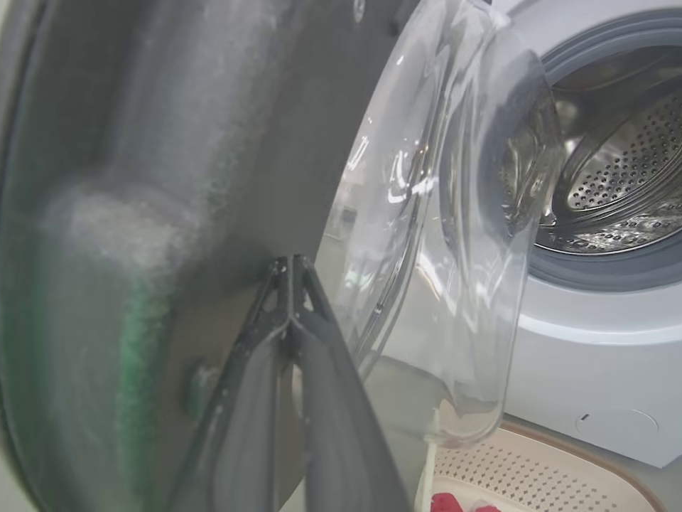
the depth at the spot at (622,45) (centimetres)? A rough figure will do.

39 centimetres

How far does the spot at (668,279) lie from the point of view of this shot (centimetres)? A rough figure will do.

50 centimetres

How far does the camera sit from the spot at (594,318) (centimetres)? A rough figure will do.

55 centimetres

